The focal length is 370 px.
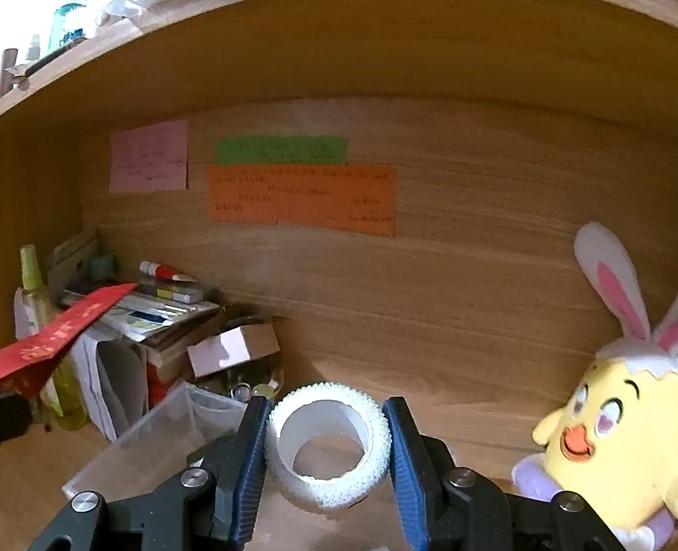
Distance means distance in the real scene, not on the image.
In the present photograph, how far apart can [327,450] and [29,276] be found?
34.3 centimetres

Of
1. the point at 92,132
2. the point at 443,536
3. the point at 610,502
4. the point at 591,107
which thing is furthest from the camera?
the point at 92,132

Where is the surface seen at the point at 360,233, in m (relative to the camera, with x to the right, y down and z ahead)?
(0.021, -0.040, 0.350)

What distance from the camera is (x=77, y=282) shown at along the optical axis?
395mm

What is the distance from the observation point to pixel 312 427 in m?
0.11

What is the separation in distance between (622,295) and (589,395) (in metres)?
0.09

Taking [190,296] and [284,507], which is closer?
[284,507]

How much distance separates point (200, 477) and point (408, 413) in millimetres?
62

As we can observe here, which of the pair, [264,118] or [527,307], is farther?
[264,118]

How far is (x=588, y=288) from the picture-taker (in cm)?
28.8

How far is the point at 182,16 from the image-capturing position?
116 mm

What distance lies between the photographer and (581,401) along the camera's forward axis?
0.797 feet

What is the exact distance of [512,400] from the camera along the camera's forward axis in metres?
0.34

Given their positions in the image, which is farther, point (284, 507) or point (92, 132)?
point (92, 132)

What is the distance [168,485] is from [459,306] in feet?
1.02

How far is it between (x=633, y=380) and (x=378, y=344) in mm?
249

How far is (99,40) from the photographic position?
0.428 ft

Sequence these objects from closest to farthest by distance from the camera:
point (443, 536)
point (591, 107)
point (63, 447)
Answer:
point (443, 536) < point (591, 107) < point (63, 447)

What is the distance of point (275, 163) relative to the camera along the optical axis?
1.172 ft

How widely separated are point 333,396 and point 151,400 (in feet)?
1.10

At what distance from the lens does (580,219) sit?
0.28 meters

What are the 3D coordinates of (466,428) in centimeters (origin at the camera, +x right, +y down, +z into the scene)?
(14.2, 16.4, 36.2)

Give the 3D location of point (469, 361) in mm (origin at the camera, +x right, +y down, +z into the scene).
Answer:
(131, 84, 346)
